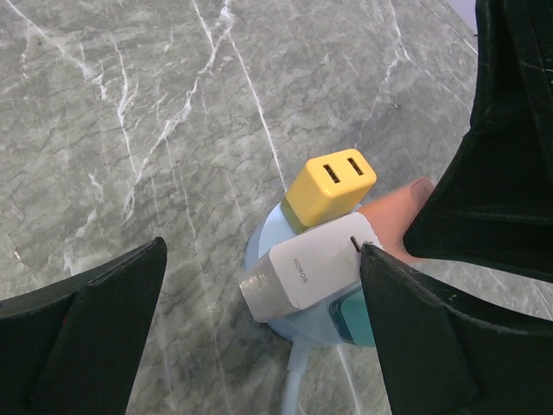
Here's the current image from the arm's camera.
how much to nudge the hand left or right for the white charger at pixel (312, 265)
Right: 2.2 centimeters.
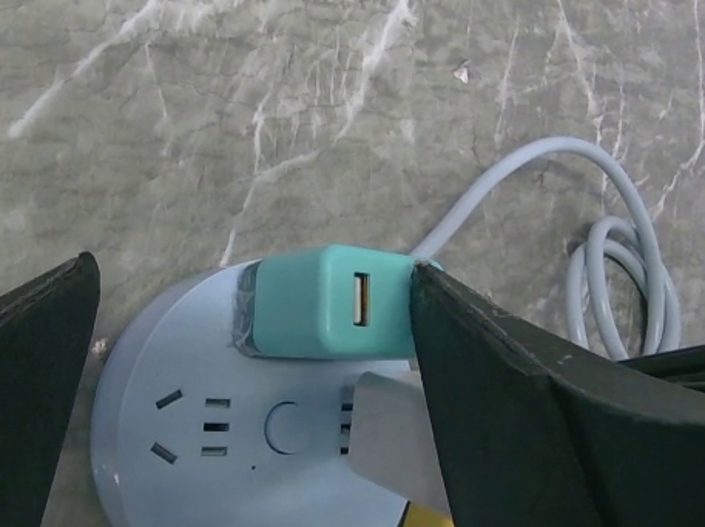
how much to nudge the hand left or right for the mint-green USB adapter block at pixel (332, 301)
Right: 1.9 centimeters.
